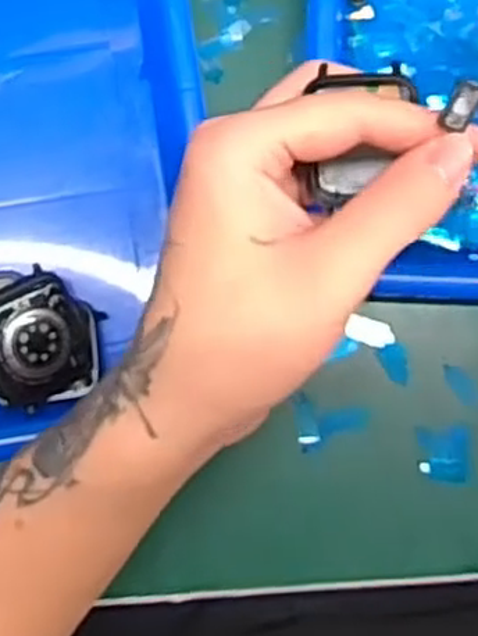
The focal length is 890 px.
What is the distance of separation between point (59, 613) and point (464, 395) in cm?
17.3

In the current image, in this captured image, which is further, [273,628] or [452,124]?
[273,628]

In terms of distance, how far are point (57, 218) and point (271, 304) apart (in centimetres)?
14.4

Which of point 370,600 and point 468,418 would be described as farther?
point 370,600

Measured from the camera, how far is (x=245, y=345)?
0.255 metres

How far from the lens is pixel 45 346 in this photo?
1.087ft

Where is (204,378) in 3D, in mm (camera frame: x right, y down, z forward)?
(-10, 16, 258)

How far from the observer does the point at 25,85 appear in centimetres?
36.6

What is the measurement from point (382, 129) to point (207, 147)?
0.052m

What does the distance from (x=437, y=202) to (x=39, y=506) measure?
14.8 centimetres

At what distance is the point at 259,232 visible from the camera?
10.05 inches

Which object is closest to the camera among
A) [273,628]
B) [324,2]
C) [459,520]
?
[324,2]

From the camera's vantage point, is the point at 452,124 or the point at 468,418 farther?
the point at 468,418

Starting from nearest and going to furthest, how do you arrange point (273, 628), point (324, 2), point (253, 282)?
1. point (253, 282)
2. point (324, 2)
3. point (273, 628)

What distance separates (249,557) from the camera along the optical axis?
0.365 meters

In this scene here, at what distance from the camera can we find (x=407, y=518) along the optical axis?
374 millimetres

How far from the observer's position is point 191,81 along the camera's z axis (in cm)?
33.8

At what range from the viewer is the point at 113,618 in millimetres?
462

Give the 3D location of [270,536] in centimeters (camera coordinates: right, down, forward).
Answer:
(1.1, 8.2, 36.7)

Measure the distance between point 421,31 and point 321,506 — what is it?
0.195 m

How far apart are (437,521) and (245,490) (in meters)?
0.076

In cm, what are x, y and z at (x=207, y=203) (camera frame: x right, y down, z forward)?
(-0.9, -3.3, 25.9)

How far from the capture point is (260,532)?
1.200ft
